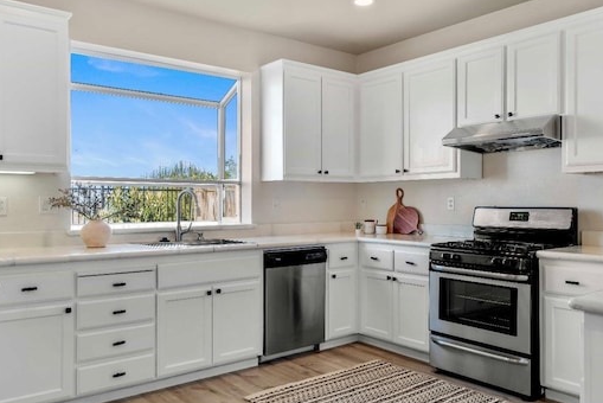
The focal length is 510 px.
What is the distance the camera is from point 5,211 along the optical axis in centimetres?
319

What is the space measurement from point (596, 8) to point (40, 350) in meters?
3.78

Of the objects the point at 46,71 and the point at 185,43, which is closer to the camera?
the point at 46,71

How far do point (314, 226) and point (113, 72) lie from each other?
2.20 m

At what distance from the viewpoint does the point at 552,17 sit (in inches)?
145

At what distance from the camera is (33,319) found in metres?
2.68

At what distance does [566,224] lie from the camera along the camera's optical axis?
3.45 m

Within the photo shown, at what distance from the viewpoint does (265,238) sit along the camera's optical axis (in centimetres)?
413

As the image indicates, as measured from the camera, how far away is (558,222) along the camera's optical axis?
350 centimetres

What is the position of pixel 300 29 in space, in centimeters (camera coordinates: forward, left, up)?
(441, 1, 148)

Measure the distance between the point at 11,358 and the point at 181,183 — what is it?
6.08 ft

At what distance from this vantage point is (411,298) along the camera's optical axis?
3.79m

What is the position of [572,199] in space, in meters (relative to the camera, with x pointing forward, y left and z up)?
(3.53, -1.85, 0.01)

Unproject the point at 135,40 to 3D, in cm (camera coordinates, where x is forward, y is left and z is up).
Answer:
(376, 122, 118)

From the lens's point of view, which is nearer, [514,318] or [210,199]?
[514,318]

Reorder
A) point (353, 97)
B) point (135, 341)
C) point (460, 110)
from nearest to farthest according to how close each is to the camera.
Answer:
point (135, 341)
point (460, 110)
point (353, 97)

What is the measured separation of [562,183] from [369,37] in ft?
6.88

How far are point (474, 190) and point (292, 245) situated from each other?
155 cm

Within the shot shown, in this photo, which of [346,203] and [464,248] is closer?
[464,248]

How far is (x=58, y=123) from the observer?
122 inches

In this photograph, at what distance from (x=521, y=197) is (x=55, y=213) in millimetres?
3301

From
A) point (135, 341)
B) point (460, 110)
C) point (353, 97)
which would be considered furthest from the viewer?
point (353, 97)

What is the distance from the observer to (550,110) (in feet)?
10.9
